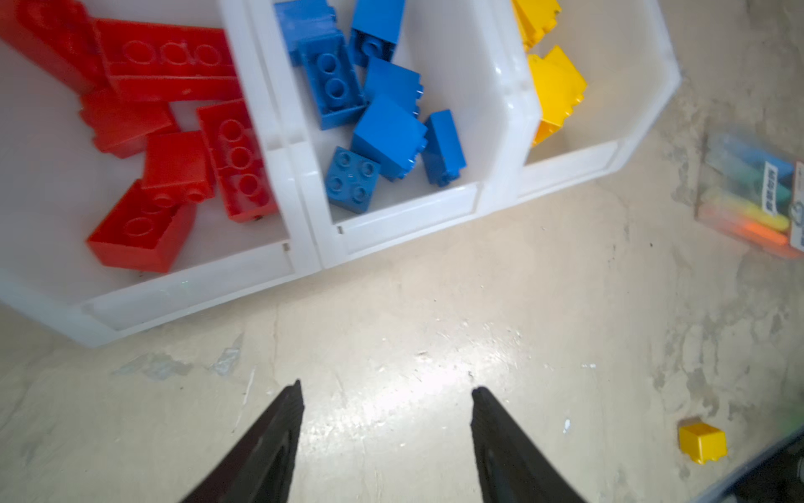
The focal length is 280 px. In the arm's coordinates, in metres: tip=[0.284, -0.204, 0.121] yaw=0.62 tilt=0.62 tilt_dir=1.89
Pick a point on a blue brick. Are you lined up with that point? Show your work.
Blue brick: at (375, 32)
Going straight down, the gripper lands at: (355, 341)
Offset right in the picture ≈ 0.007 m
Offset up in the picture ≈ 0.187 m
Picture right, in the arm's axes = (cos(yaw), sin(yaw)) = (cos(0.62), sin(0.62)) = (0.814, 0.581)
Picture up, in the arm's axes = (-sin(yaw), cos(yaw)) = (-0.581, 0.814)
Move = offset right × picture right + offset up × picture up = 0.007 × (0.814, 0.581) + 0.187 × (-0.581, 0.814) = (-0.103, 0.156) m
Goal = tip + move = (0.284, -0.204) + (-0.103, 0.156) = (0.181, -0.048) m
Length of the move = √((-0.103)² + 0.156²) = 0.187 m
Lined up (within 0.02 m)? 0.187 ≥ 0.02, so no
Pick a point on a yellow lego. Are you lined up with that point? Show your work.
Yellow lego: at (702, 441)
Going straight down, the gripper lands at: (355, 341)
Offset right in the picture ≈ 0.299 m
Offset up in the picture ≈ -0.089 m
Picture right, in the arm's axes = (cos(yaw), sin(yaw)) = (cos(0.62), sin(0.62)) = (0.814, 0.581)
Picture up, in the arm's axes = (-sin(yaw), cos(yaw)) = (-0.581, 0.814)
Move = offset right × picture right + offset up × picture up = 0.299 × (0.814, 0.581) + (-0.089) × (-0.581, 0.814) = (0.295, 0.101) m
Goal = tip + move = (0.284, -0.204) + (0.295, 0.101) = (0.579, -0.103) m
Length of the move = √(0.295² + 0.101²) = 0.312 m
Lined up (within 0.02 m)? 0.312 ≥ 0.02, so no
